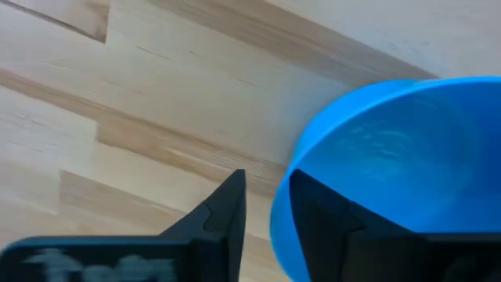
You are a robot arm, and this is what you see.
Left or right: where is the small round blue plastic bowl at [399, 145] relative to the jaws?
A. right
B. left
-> A
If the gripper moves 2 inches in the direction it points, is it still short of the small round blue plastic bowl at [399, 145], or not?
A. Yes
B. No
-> B
